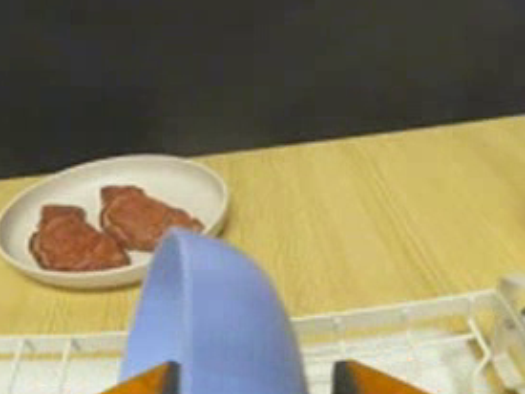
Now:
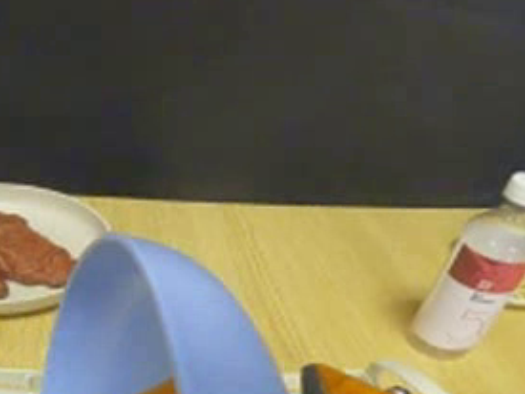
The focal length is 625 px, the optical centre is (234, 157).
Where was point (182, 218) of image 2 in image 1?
[300, 160]
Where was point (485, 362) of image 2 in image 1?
out of view
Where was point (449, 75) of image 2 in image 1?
out of view
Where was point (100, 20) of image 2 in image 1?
out of view
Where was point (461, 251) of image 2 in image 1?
out of view
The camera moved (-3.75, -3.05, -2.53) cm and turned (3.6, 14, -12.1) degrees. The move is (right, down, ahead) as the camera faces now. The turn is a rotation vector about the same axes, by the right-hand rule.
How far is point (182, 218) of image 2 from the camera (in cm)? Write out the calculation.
In image 1: (300, 160)
Lens distortion: too large to triangulate
Depth ≈ 64.1 cm
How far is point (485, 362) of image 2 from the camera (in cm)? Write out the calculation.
In image 1: out of view, so can't triangulate
Depth ≈ 45.6 cm
